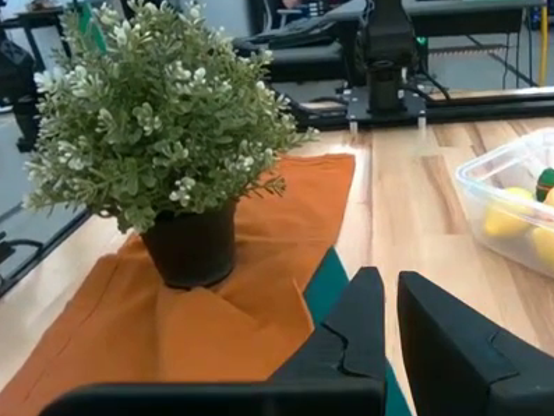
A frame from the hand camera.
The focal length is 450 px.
depth to the point at [317, 348]: 6.7 centimeters.
more distant: the point at [515, 131] or the point at [124, 186]: The point at [515, 131].
camera depth of the point at [477, 18]: 92.1 centimeters.
3D distance between the point at [468, 169] and the point at [356, 314]: 33.7 centimeters.
the point at [356, 314] camera depth: 7.8 centimeters.
